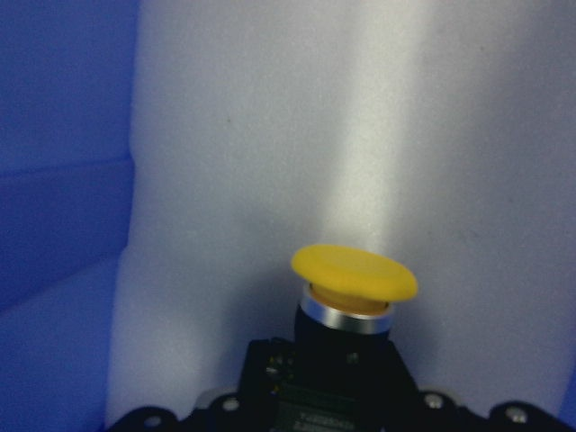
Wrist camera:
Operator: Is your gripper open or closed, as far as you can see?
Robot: I can't tell from this view
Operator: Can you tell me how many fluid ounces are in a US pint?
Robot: 16 fluid ounces
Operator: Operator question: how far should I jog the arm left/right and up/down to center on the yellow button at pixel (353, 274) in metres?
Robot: 0.009 m right and 0.041 m up
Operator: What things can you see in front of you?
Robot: I see a yellow suction cup or button-like disc on a black mount with a metal ring, against a pale grey surface with blue panels beside it.
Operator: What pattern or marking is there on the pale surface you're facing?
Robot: It is mostly plain, with a soft streak of reflected light and a few tiny dark specks.
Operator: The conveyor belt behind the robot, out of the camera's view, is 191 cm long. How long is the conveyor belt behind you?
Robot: 191 cm
